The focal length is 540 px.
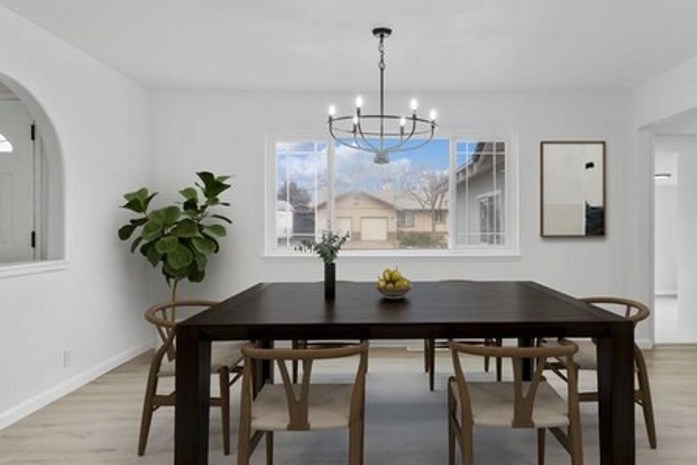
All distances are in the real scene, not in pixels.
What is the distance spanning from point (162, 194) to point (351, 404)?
4041 millimetres

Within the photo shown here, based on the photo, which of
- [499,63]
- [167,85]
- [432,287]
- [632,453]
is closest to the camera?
[632,453]

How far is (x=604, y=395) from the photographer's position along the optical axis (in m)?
2.44

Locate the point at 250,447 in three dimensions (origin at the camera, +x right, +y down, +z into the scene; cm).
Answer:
(-40, 88, 227)

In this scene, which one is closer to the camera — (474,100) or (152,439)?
(152,439)

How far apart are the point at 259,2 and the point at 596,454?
10.5ft

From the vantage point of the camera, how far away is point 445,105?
5.48 meters

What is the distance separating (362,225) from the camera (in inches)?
224

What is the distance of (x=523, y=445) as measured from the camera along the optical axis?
118 inches

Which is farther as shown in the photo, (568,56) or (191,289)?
(191,289)

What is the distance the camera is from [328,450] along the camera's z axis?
9.89ft

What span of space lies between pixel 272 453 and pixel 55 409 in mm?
1925

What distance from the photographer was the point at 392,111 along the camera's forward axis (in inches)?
218

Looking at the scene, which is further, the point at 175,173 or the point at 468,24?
the point at 175,173

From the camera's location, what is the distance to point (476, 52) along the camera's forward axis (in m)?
4.10

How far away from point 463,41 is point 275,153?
248 cm

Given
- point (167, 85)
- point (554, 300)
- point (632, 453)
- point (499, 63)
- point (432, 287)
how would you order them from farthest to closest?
point (167, 85) → point (499, 63) → point (432, 287) → point (554, 300) → point (632, 453)

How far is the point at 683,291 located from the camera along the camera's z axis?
5994mm

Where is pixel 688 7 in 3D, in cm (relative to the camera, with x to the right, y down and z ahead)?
(208, -138, 315)

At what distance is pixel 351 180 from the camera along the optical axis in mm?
5688

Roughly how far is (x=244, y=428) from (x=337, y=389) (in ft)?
1.74

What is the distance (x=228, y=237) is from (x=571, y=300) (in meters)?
3.55

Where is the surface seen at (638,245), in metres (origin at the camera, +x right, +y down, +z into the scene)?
(2.88, 0.13, 5.18)
